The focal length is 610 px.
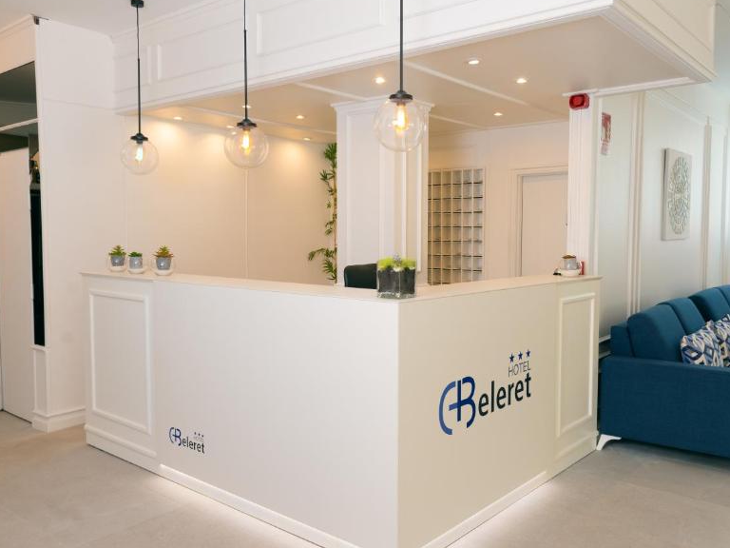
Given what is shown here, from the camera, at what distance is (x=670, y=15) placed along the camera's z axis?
305 centimetres

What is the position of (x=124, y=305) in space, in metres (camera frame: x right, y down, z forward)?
(-1.49, 0.20, 3.91)

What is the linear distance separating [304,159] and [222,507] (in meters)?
4.28

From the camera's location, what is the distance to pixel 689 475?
11.9ft

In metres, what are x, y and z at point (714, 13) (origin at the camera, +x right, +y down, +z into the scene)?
(2.25, -1.67, 3.78)

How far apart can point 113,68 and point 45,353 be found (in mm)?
2283

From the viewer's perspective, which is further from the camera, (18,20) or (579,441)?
(18,20)

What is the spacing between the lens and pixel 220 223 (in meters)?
5.93

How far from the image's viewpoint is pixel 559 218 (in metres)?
5.89

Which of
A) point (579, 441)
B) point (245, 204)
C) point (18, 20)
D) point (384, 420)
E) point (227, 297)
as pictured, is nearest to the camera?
point (384, 420)

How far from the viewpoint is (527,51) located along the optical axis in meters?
3.30

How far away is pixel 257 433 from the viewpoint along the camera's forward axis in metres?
3.12

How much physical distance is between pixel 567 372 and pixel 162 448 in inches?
97.8

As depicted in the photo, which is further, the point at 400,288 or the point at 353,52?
the point at 353,52

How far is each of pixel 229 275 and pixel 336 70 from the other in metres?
2.99

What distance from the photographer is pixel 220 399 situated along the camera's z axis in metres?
3.30

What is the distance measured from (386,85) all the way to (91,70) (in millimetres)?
2361

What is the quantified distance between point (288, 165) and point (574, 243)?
345 cm

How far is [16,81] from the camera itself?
15.7ft

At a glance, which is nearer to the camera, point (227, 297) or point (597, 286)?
point (227, 297)

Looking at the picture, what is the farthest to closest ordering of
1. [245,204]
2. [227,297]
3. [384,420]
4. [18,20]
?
[245,204]
[18,20]
[227,297]
[384,420]

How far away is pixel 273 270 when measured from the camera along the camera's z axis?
256 inches

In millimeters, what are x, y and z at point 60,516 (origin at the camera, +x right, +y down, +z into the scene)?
(-1560, 1243, 3261)
